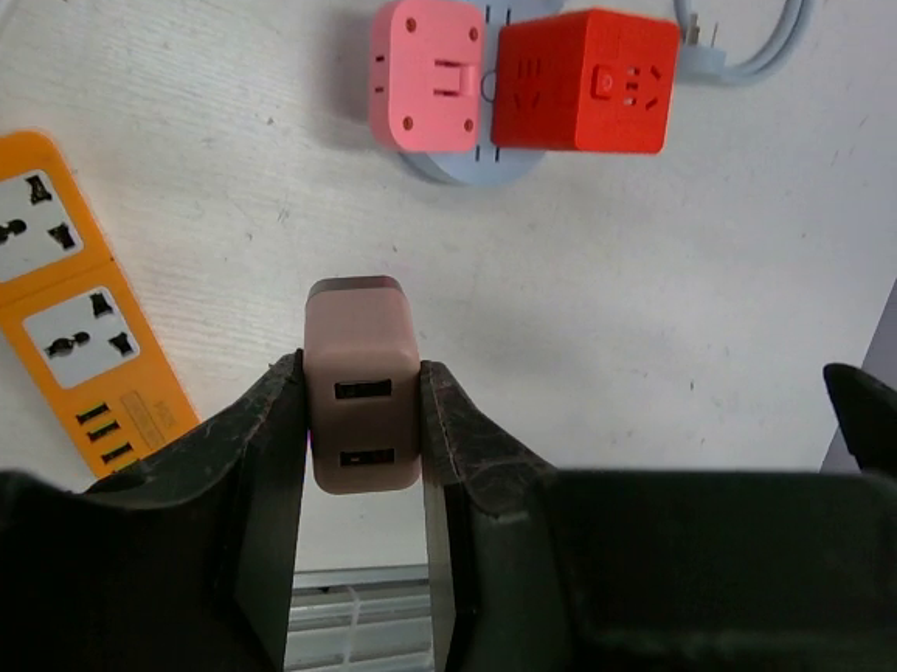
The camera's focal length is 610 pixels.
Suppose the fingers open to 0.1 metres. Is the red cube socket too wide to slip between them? no
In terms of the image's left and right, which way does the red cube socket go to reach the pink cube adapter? left
